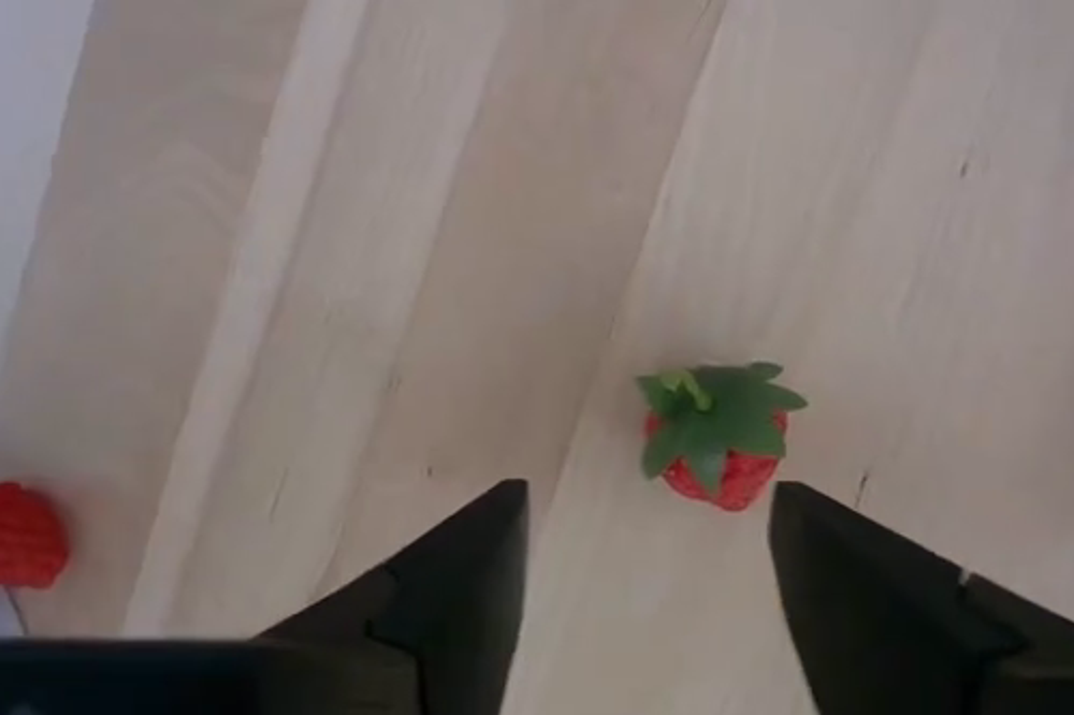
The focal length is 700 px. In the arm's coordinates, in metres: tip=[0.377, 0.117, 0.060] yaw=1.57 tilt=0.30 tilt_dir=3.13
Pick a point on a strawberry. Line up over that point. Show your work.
Strawberry: pixel (718, 434)
Going straight down, the gripper lands at: (627, 458)
Error right in the image ≈ 0.017 m
Error up in the image ≈ 0.009 m
Image right, in the arm's axes = (cos(yaw), sin(yaw)) = (cos(1.57), sin(1.57)) = (0.001, 1.000)
Image up, in the arm's axes = (-sin(yaw), cos(yaw)) = (-1.000, 0.001)
Move = error right × image right + error up × image up = 0.017 × (0.001, 1.000) + 0.009 × (-1.000, 0.001) = (-0.009, 0.017) m
Goal = tip + move = (0.377, 0.117) + (-0.009, 0.017) = (0.368, 0.134) m
Distance to move = √((-0.009)² + 0.017²) = 0.019 m
Lined up to begin with (within 0.02 m)? 0.019 < 0.02, so yes
